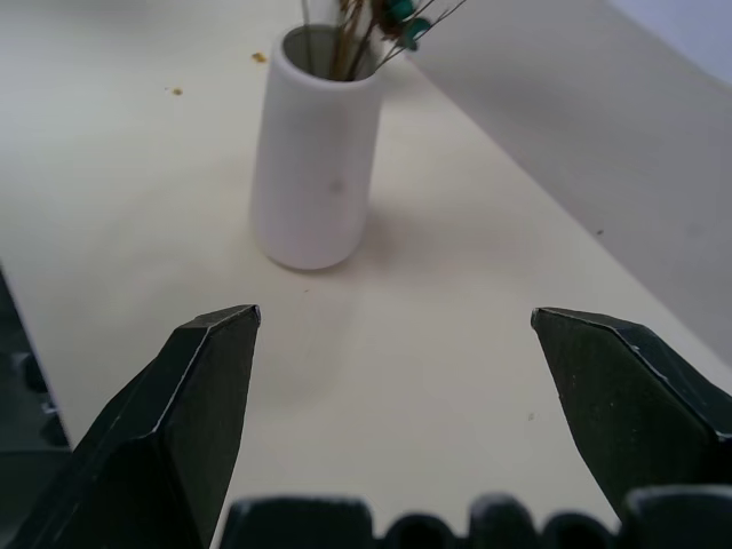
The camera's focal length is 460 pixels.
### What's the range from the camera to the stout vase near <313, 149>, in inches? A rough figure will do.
9 in

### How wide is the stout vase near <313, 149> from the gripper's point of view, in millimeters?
64 mm

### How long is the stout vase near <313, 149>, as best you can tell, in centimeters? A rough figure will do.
14 cm

